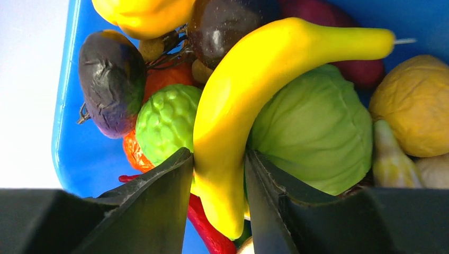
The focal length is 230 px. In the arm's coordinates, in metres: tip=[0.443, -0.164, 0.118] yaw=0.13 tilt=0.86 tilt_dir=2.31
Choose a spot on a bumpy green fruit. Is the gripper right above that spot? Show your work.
Bumpy green fruit: at (167, 121)
Spot straight below the gripper: (218, 153)
Error right in the picture: about -0.035 m
Error up in the picture: about 0.020 m
Picture right, in the arm's axes = (cos(yaw), sin(yaw)) = (cos(0.13), sin(0.13)) = (0.992, 0.130)
Picture up, in the arm's axes = (-sin(yaw), cos(yaw)) = (-0.130, 0.992)
Move = error right * picture right + error up * picture up = -0.035 * (0.992, 0.130) + 0.020 * (-0.130, 0.992) = (-0.037, 0.015) m
New position = tip + move = (0.443, -0.164) + (-0.037, 0.015) = (0.406, -0.149) m
Distance to move = sqrt((-0.037)^2 + 0.015^2) = 0.040 m
Lined up (within 0.02 m)? 0.040 >= 0.02, so no
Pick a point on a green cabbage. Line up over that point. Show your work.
Green cabbage: at (312, 127)
Spot straight below the gripper: (218, 153)
Error right in the picture: about 0.055 m
Error up in the picture: about 0.024 m
Picture right, in the arm's axes = (cos(yaw), sin(yaw)) = (cos(0.13), sin(0.13)) = (0.992, 0.130)
Picture up, in the arm's axes = (-sin(yaw), cos(yaw)) = (-0.130, 0.992)
Move = error right * picture right + error up * picture up = 0.055 * (0.992, 0.130) + 0.024 * (-0.130, 0.992) = (0.051, 0.031) m
New position = tip + move = (0.443, -0.164) + (0.051, 0.031) = (0.494, -0.133) m
Distance to move = sqrt(0.051^2 + 0.031^2) = 0.060 m
Lined up already (within 0.02 m)? 0.060 >= 0.02, so no
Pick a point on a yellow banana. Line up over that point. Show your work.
Yellow banana: at (239, 106)
Spot straight below the gripper: (218, 153)
Error right in the picture: about 0.025 m
Error up in the picture: about 0.035 m
Picture right, in the arm's axes = (cos(yaw), sin(yaw)) = (cos(0.13), sin(0.13)) = (0.992, 0.130)
Picture up, in the arm's axes = (-sin(yaw), cos(yaw)) = (-0.130, 0.992)
Move = error right * picture right + error up * picture up = 0.025 * (0.992, 0.130) + 0.035 * (-0.130, 0.992) = (0.020, 0.038) m
New position = tip + move = (0.443, -0.164) + (0.020, 0.038) = (0.463, -0.126) m
Distance to move = sqrt(0.020^2 + 0.038^2) = 0.043 m
Lined up already (within 0.02 m)? 0.043 >= 0.02, so no
